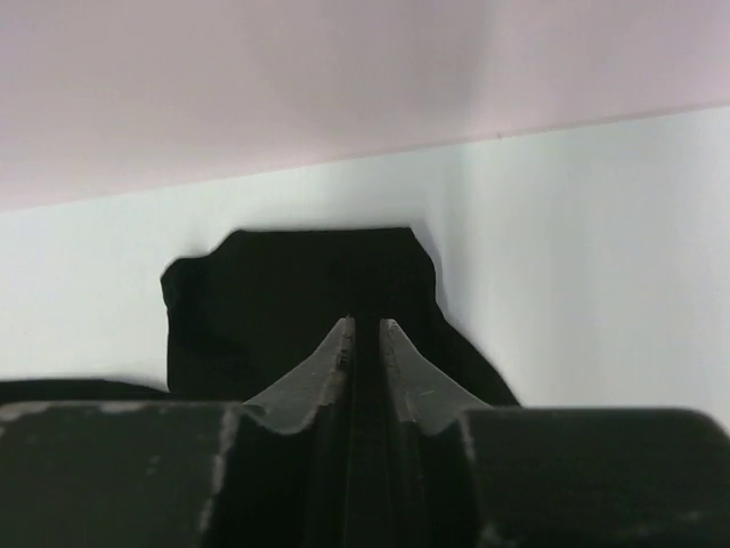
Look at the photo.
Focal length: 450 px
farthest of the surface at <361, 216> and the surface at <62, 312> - The surface at <62, 312>.
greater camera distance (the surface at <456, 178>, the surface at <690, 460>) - The surface at <456, 178>.
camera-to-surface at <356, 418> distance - 267 mm.
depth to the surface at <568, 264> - 244 mm.
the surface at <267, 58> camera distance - 196 mm.
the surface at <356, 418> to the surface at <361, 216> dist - 124 mm.
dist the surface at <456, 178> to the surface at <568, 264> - 81 mm.
